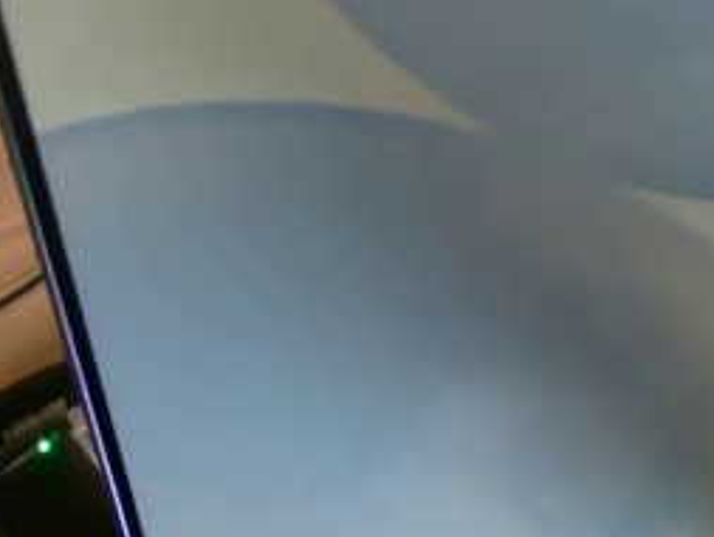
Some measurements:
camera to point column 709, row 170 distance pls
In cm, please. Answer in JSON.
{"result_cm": 7}
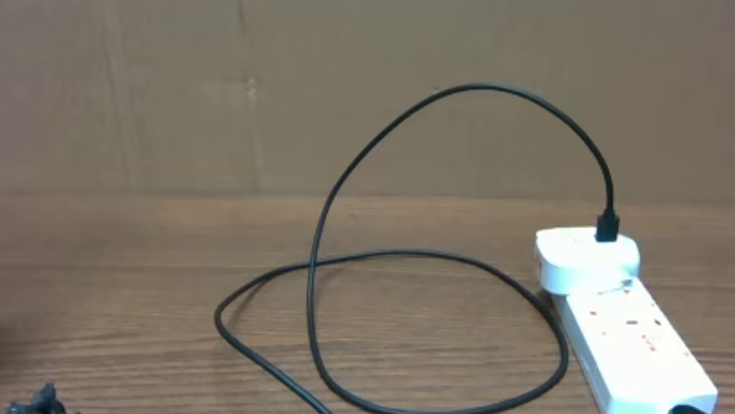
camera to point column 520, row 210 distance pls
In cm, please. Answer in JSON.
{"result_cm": 59}
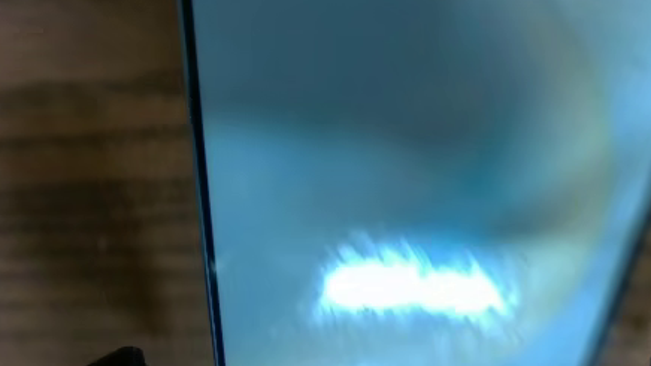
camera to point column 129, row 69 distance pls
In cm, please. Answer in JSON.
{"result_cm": 8}
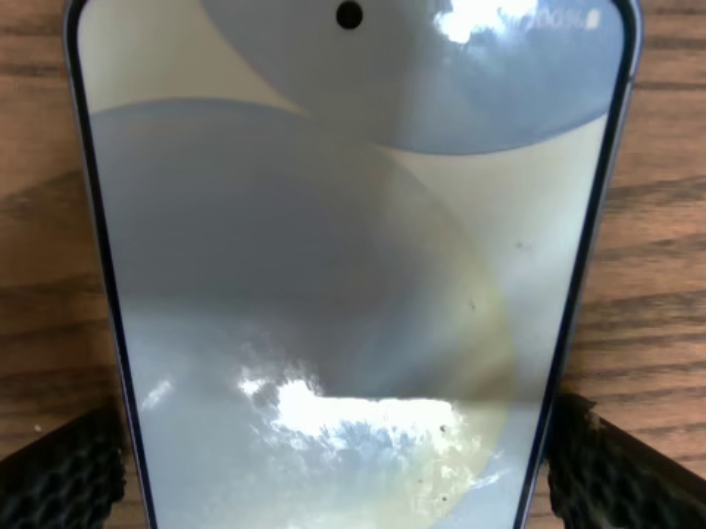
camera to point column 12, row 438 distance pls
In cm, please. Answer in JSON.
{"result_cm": 9}
